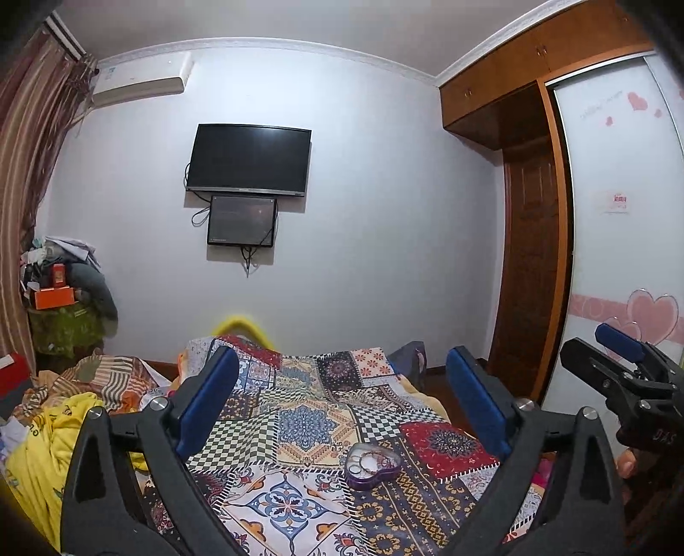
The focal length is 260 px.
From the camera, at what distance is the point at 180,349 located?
4.660ft

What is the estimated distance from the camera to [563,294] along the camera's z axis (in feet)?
2.992

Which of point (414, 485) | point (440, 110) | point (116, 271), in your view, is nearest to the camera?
point (414, 485)

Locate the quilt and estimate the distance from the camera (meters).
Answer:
(299, 432), 0.465 meters

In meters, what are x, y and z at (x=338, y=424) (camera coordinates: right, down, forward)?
(-0.009, 0.320, 0.506)

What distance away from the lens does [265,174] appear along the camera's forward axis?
1.416m

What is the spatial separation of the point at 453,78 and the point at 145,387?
109.18 inches

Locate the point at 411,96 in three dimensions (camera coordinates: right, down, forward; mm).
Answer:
(551, -1441, 1709)

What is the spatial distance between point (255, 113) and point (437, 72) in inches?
60.33

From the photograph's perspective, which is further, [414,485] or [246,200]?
[246,200]

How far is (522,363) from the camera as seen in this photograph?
167.4 centimetres

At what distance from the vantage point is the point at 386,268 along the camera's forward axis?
5.831ft

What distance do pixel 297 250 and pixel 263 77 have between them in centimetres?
127.1

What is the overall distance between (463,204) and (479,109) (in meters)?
0.801

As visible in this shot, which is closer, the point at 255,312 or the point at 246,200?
the point at 246,200

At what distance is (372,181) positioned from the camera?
168.6 centimetres

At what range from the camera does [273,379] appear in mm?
739

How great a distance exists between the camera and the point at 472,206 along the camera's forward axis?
6.438ft
